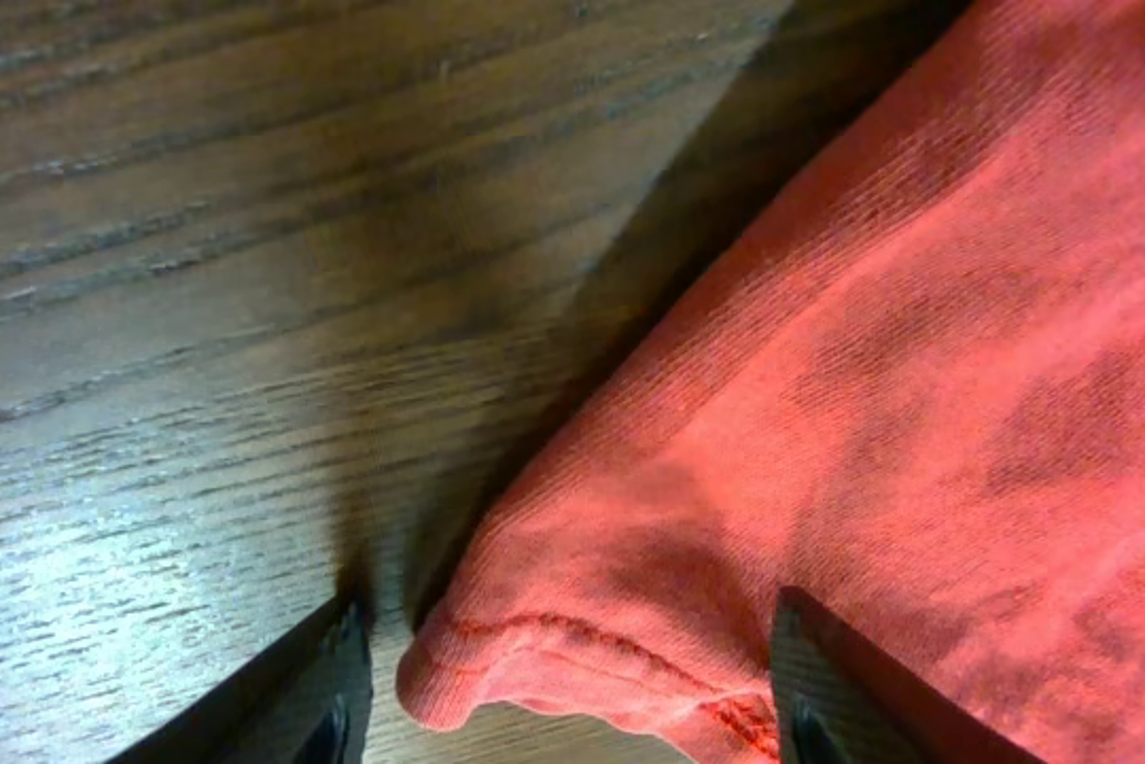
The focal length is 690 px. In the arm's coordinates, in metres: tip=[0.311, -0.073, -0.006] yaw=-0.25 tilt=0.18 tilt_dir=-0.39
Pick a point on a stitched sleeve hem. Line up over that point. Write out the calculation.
Stitched sleeve hem: at (573, 650)
Spot straight below the gripper: (568, 627)
Error right in the image ≈ 0.001 m
Error up in the image ≈ -0.003 m
Image right, in the arm's axes = (cos(yaw), sin(yaw)) = (cos(-0.25), sin(-0.25)) = (0.969, -0.247)
Image up, in the arm's axes = (-sin(yaw), cos(yaw)) = (0.247, 0.969)
Move = error right × image right + error up × image up = 0.001 × (0.969, -0.247) + (-0.003) × (0.247, 0.969) = (0.000, -0.003) m
Target = tip + move = (0.311, -0.073) + (0.000, -0.003) = (0.311, -0.076) m
Length of the move = √(0.000² + (-0.003)²) = 0.003 m
Lined up before the move (within 0.02 m)? 0.003 < 0.02, so yes
